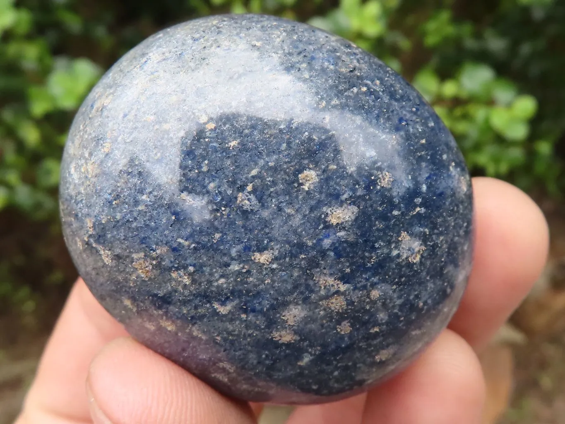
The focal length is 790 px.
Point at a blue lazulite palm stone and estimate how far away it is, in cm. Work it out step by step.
Pixel: (266, 207)
Opposite edges: (86, 102), (450, 314)
Span in the image = √((450 - 86)² + (314 - 102)²) = 421 px
True span ≈ 5.8 cm
Depth = focal length × true span / span in the image = 790 × 5.8 / 421 = 10.9 cm
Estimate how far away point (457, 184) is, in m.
0.11
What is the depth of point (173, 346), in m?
0.11
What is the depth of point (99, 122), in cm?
11.2
